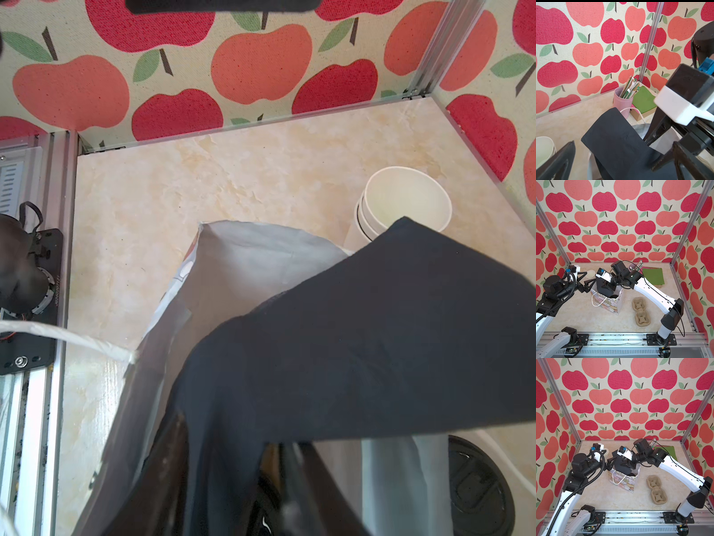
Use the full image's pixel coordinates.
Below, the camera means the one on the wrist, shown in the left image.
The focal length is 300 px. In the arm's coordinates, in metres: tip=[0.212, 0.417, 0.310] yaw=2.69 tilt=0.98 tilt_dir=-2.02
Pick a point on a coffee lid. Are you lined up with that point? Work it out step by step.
Coffee lid: pixel (471, 487)
Going straight down, the gripper lands at: (229, 431)
Offset right in the picture ≈ 0.233 m
Offset up in the picture ≈ -0.046 m
Picture right, in the arm's axes = (cos(yaw), sin(yaw)) = (cos(2.69), sin(2.69)) = (-0.900, 0.436)
Picture up, in the arm's axes = (-sin(yaw), cos(yaw)) = (-0.436, -0.900)
Move = offset right · picture right + offset up · picture up = 0.233 · (-0.900, 0.436) + (-0.046) · (-0.436, -0.900) = (-0.190, 0.143) m
Target = tip + move = (0.212, 0.417) + (-0.190, 0.143) = (0.022, 0.560) m
Length of the move = √((-0.190)² + 0.143²) = 0.238 m
Lined up (within 0.02 m)? 0.238 ≥ 0.02, so no
